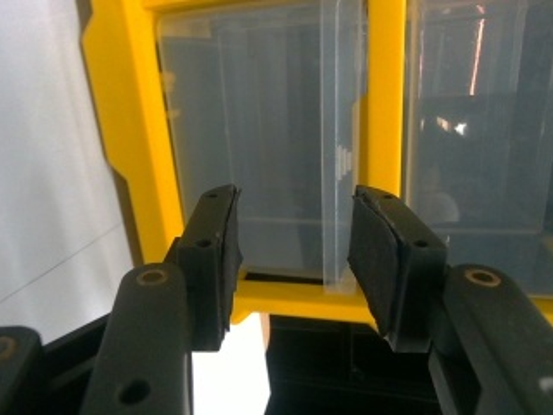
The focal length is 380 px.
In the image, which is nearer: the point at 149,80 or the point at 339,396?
the point at 149,80

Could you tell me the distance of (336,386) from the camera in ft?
3.807

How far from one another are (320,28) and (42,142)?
104mm

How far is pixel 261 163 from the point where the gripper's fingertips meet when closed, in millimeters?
49

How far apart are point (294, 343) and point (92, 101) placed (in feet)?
3.889

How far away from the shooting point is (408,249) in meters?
0.078

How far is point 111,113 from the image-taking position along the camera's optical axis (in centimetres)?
14.8

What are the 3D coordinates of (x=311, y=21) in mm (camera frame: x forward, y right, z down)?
(128, 12, -63)

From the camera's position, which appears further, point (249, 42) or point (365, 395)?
point (365, 395)

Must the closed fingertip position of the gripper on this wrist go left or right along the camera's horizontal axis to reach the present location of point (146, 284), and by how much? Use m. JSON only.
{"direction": "left", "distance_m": 0.030}

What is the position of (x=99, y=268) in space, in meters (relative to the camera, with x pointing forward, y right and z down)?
(0.155, -0.075, 0.026)

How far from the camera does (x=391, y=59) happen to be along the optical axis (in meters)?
0.125

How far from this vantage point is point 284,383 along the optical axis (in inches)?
46.18

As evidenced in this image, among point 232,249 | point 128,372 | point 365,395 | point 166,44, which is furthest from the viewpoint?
point 365,395

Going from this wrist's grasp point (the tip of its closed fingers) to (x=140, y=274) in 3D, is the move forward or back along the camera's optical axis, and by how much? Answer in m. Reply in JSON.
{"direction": "back", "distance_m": 0.040}

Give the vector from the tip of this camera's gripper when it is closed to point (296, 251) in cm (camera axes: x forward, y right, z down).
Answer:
(4.9, 0.3, 1.0)

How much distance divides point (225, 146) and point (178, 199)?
35 mm

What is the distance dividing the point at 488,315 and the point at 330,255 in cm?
8.7

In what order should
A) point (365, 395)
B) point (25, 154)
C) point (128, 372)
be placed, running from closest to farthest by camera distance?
point (128, 372) → point (25, 154) → point (365, 395)

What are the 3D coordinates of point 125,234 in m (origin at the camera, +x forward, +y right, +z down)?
(0.172, -0.070, 0.012)

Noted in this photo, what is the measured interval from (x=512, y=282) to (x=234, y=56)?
116mm

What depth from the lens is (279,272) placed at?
0.168 m

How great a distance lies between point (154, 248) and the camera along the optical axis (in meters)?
0.166

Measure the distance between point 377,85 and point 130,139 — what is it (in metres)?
0.097

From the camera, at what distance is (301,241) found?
0.159m

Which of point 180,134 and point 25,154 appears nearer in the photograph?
point 25,154

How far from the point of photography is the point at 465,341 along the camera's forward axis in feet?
0.202
